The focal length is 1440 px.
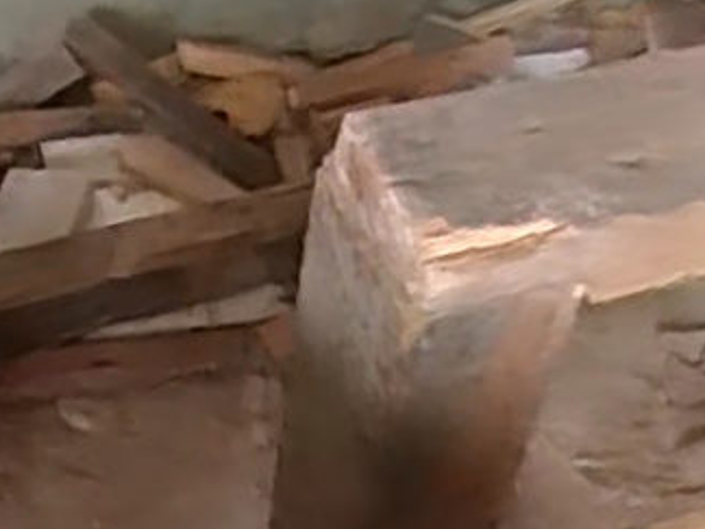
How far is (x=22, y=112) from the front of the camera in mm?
1024

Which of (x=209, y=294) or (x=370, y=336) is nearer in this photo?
(x=370, y=336)

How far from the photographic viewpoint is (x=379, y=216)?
32.3 centimetres

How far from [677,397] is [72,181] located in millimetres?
442

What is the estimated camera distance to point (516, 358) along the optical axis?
0.34 m

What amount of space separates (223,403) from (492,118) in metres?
0.61

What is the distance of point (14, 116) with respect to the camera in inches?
40.14

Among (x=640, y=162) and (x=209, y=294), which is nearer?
(x=640, y=162)

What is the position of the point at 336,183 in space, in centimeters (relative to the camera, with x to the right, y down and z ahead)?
(-0.4, -1.9, 33.7)

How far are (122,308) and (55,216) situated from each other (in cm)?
13.6

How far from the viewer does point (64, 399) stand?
0.88m

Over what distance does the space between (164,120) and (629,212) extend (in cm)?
74.9

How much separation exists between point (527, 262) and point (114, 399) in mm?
613

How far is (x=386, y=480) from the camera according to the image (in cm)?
37.0

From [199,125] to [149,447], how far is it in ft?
0.81

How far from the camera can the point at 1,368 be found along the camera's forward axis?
0.88m

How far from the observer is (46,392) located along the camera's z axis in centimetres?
87.8

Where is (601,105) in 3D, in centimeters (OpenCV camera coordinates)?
(5.8, -3.7, 34.0)

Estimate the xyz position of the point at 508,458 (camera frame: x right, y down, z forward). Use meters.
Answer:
(0.039, 0.049, 0.370)

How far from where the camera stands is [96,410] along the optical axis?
2.916ft
